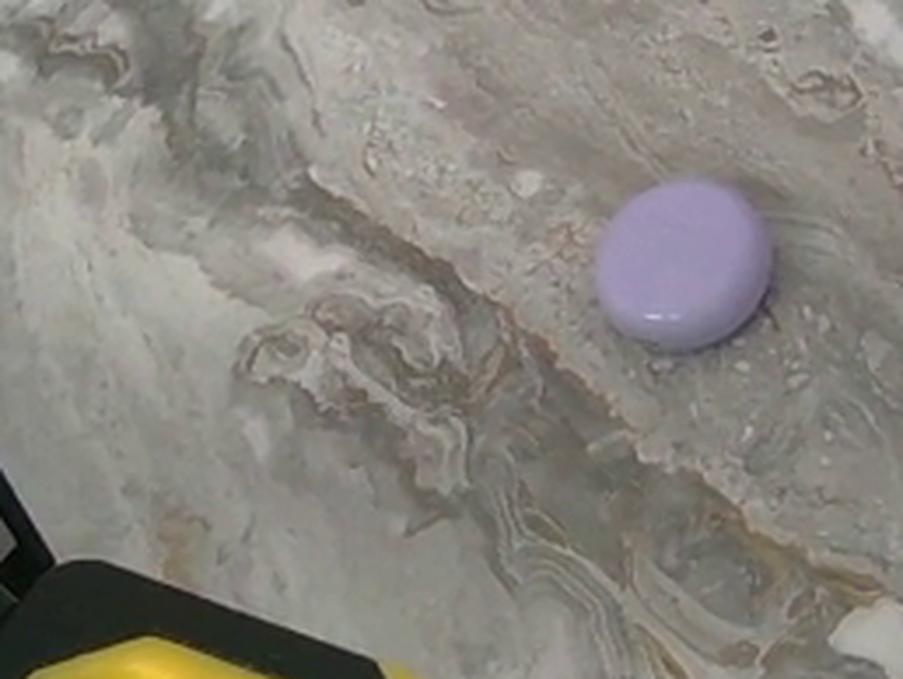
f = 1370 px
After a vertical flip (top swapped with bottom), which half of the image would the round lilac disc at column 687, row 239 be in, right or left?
right

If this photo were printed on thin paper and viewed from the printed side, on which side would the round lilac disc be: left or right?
right

